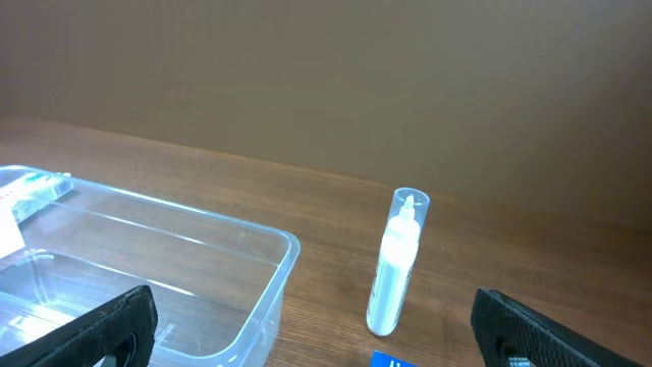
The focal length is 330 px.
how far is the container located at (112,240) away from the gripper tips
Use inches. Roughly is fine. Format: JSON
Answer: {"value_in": 15}
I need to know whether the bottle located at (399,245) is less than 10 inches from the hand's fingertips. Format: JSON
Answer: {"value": true}
